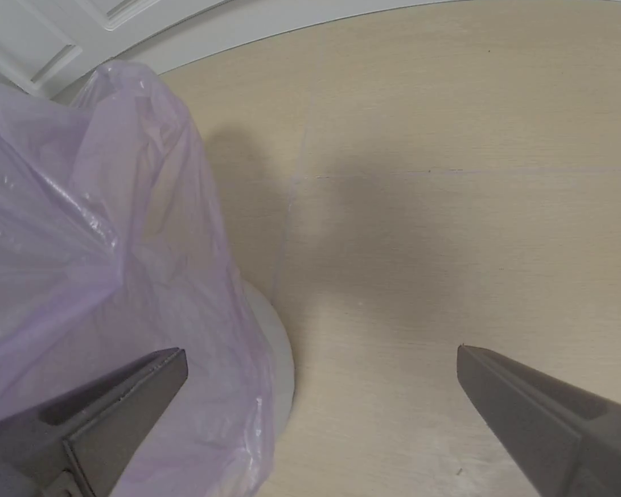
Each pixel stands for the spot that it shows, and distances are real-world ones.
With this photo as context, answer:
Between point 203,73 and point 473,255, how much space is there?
47.7 cm

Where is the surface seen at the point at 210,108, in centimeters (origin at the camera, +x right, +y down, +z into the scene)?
(-14.5, -19.7, 38.1)

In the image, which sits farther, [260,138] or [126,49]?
[126,49]

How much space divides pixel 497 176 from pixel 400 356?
0.536 feet

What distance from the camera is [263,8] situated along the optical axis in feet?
1.08

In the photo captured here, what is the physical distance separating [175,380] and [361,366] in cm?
15.9

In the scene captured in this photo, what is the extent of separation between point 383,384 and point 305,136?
245 millimetres

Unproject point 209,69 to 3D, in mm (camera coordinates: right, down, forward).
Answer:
(-170, -290, 417)

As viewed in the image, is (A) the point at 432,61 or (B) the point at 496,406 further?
(A) the point at 432,61

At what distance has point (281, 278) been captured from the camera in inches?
10.46

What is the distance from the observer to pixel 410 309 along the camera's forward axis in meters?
0.22

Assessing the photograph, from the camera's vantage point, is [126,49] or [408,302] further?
[126,49]

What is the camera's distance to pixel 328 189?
0.27 metres

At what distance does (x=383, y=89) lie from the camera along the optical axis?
27.8cm

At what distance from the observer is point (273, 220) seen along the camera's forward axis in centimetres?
28.6

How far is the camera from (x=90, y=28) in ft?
1.16

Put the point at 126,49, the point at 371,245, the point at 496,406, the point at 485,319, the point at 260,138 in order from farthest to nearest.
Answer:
the point at 126,49 → the point at 260,138 → the point at 371,245 → the point at 485,319 → the point at 496,406

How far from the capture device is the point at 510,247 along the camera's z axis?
19.7cm

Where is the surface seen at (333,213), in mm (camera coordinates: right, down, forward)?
(21, -31, 263)

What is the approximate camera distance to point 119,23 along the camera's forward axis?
1.153ft

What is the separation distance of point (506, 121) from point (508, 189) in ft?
0.23

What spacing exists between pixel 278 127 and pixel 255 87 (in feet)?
0.30

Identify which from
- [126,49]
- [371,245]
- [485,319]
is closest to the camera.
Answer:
[485,319]
